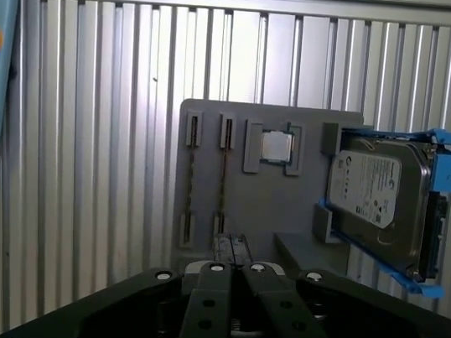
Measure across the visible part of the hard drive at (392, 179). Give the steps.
Physical span ≈ 10.6 cm
Edges: (374, 257), (403, 135)
Apparent span = √((403 − 374)² + (257 − 135)²) = 125 px
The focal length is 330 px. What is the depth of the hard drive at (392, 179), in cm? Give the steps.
Depth = focal length × physical span ÷ apparent span = 330 × 10.6 ÷ 125 = 28.0 cm
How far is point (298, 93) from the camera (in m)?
0.373
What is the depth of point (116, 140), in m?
0.370
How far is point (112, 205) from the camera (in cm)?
37.7
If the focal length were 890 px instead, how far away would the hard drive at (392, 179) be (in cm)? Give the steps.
Depth = focal length × physical span ÷ apparent span = 890 × 10.6 ÷ 125 = 75.5 cm
